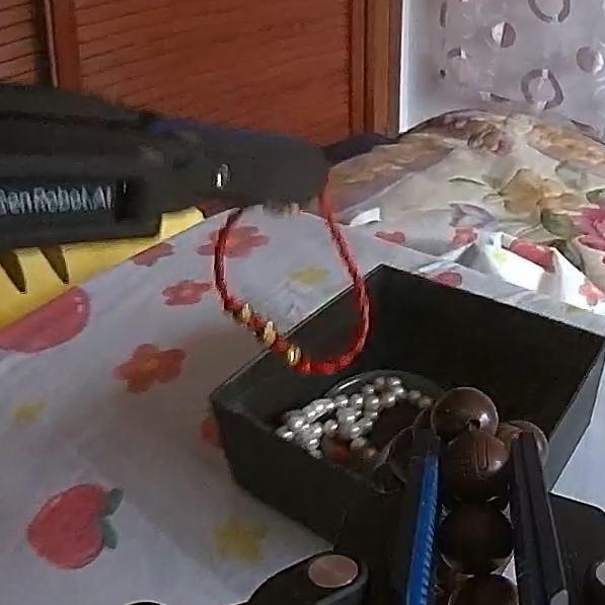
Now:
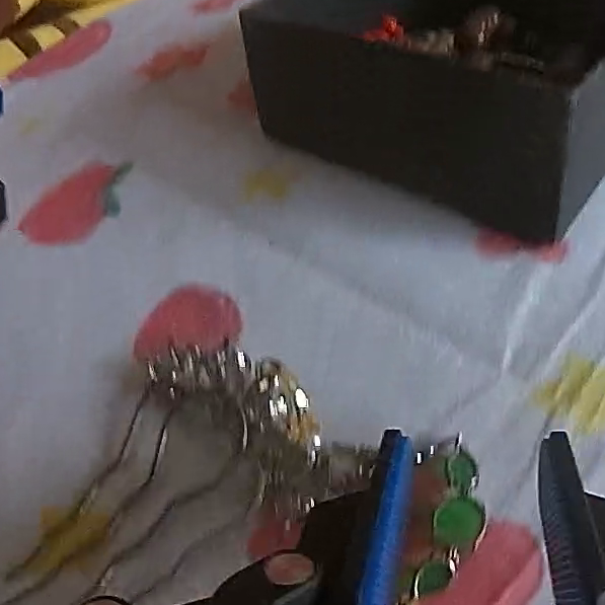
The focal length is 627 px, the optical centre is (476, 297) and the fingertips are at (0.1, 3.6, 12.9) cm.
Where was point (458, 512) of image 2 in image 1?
out of view
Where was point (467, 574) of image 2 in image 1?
out of view
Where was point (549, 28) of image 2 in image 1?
[500, 382]
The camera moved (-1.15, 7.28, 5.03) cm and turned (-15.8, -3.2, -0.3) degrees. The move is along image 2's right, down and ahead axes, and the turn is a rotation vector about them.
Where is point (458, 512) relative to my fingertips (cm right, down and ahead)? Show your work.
Match in image 1: out of view, so can't triangulate
Depth ≈ 12.1 cm
Right of the camera ≈ -0.4 cm
Down from the camera ≈ 4.3 cm
From the fingertips = (right, down, depth) - fingertips = (-0.4, 4.3, 12.1) - (0.1, 3.6, 12.9) = (-0.5, 0.7, -0.8) cm
Between the fingers? yes
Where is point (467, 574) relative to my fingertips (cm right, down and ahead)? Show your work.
Match in image 1: out of view, so can't triangulate
Depth ≈ 12.8 cm
Right of the camera ≈ -0.2 cm
Down from the camera ≈ 6.1 cm
From the fingertips = (right, down, depth) - fingertips = (-0.2, 6.1, 12.8) - (0.1, 3.6, 12.9) = (-0.3, 2.5, -0.1) cm
Between the fingers? no
